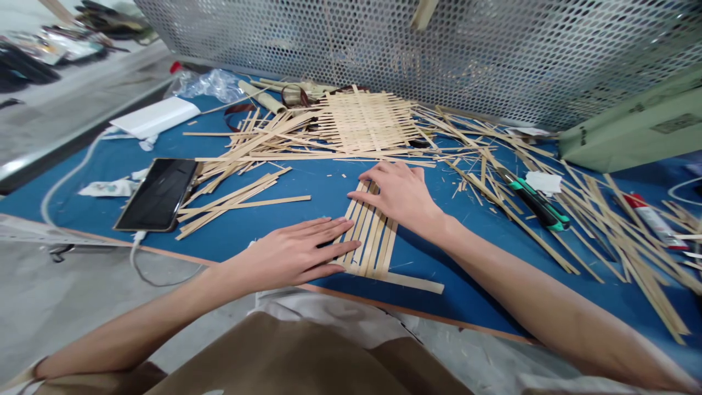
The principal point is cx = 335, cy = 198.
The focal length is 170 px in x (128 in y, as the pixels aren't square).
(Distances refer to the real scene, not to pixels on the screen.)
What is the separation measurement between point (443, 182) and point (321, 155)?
0.839 feet

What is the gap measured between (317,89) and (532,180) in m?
0.544

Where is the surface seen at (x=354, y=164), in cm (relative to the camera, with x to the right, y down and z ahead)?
(3.9, -9.0, 34.7)

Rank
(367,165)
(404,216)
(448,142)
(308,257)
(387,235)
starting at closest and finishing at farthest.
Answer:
1. (308,257)
2. (404,216)
3. (387,235)
4. (367,165)
5. (448,142)

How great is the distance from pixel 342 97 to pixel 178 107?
1.140 ft

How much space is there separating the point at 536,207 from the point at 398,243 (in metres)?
0.282

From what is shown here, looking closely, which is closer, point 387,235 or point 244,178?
point 387,235

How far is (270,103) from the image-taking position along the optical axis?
0.385 meters

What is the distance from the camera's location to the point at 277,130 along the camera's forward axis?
354mm

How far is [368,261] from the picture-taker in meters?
0.253

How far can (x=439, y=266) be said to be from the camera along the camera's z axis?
10.12 inches

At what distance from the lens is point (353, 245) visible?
0.828 ft

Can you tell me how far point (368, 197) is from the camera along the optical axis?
277mm

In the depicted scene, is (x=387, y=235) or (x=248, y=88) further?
(x=248, y=88)

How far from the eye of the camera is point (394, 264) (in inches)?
10.00

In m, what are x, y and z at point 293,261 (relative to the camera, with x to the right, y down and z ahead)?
(-0.046, 0.094, 0.194)

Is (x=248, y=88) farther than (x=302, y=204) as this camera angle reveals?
Yes

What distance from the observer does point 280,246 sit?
0.206 meters

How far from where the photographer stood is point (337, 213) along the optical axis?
0.291 m

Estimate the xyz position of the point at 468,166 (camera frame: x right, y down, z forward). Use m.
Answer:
(0.285, -0.091, 0.370)

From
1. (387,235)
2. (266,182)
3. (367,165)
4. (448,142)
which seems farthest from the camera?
(448,142)

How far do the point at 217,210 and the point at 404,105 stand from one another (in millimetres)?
474

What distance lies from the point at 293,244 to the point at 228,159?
0.245m
